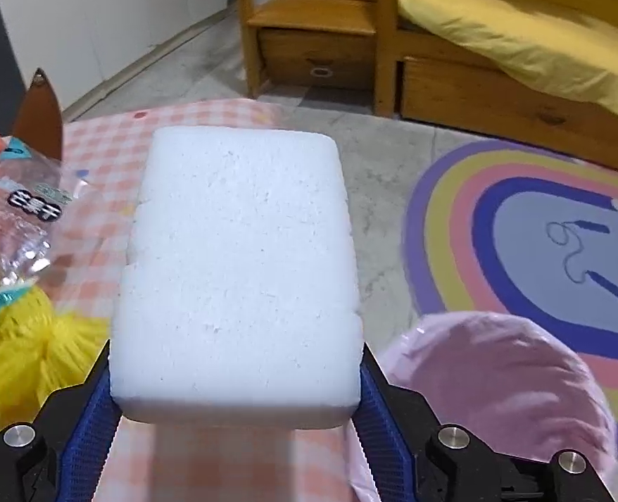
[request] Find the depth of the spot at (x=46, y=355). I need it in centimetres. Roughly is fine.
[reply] 18 centimetres
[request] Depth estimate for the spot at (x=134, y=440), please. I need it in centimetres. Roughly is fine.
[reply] 19 centimetres
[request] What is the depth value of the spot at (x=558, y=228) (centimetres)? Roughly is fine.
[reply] 94 centimetres
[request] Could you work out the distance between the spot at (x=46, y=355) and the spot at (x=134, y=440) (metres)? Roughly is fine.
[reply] 0.06 metres
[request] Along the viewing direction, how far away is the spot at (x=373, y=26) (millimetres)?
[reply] 1182 millimetres
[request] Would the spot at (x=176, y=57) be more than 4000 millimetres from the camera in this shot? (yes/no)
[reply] no
